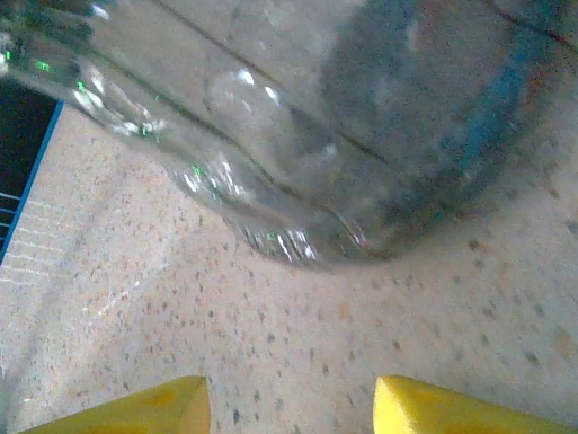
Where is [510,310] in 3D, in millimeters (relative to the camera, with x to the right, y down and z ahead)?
(45, 19, 90)

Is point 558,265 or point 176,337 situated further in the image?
point 176,337

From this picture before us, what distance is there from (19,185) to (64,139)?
16.7 centimetres

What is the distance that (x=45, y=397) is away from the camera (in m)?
0.266

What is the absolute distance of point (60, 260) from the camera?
12.20 inches

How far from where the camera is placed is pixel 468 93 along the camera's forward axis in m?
0.072

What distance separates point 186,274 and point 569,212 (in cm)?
14.0

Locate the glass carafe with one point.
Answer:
(317, 106)

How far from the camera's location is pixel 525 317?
0.287 ft

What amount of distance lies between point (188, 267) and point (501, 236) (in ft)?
0.413

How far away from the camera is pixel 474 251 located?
3.87 inches

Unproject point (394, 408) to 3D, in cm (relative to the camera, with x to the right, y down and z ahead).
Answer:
(1.9, 3.4, 7.7)

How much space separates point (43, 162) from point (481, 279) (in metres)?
0.431

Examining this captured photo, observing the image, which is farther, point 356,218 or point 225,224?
point 225,224

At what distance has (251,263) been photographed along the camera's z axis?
154 mm

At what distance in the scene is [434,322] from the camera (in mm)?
101

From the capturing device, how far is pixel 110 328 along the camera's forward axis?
0.223 metres

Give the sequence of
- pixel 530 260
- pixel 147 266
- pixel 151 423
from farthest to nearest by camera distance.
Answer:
1. pixel 147 266
2. pixel 530 260
3. pixel 151 423
